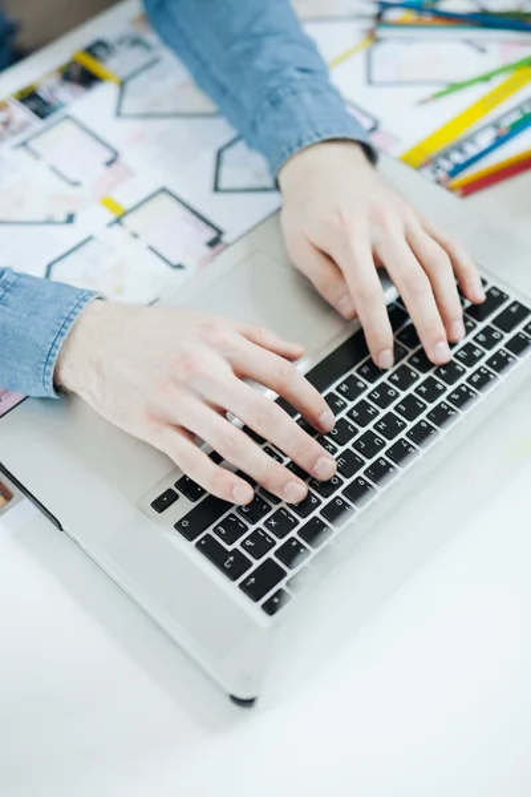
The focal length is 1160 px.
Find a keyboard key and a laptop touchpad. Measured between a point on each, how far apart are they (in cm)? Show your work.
Keyboard key: pixel (339, 361), depth: about 69.7 cm
Laptop touchpad: pixel (271, 300), depth: about 72.8 cm
Offset across the image: about 5.7 cm
Depth offset = 72.8 - 69.7 = 3.1 cm
Total distance = sqrt(offset across the image^2 + depth offset^2) = sqrt(5.7^2 + 3.1^2) = 6.5 cm
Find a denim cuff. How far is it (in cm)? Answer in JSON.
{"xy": [304, 121], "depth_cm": 78.4}
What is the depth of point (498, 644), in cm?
63.4
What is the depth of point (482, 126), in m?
0.821
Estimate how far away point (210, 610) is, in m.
0.616
